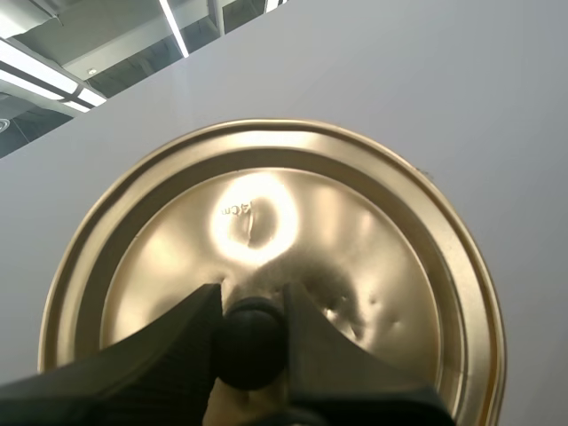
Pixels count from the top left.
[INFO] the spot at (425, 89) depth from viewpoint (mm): 406
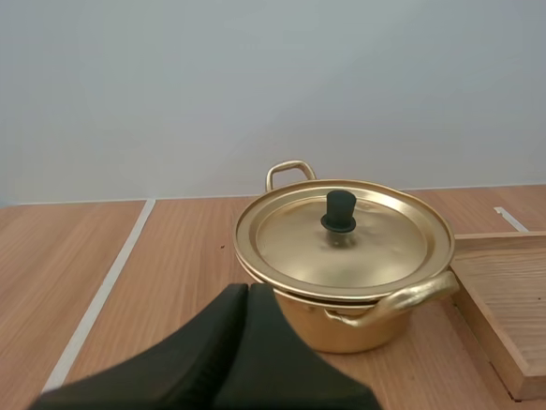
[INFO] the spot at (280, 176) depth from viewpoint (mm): 498
